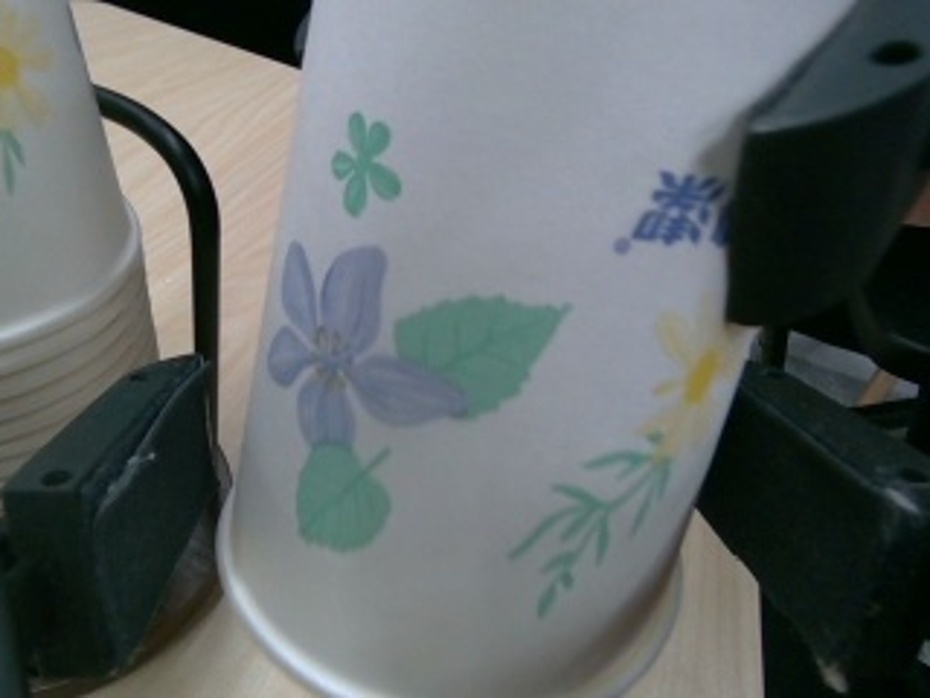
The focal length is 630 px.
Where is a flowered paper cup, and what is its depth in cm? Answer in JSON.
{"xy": [504, 353], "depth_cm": 5.3}
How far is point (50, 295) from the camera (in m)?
0.112
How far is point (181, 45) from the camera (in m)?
0.526
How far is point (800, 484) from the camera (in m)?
0.068
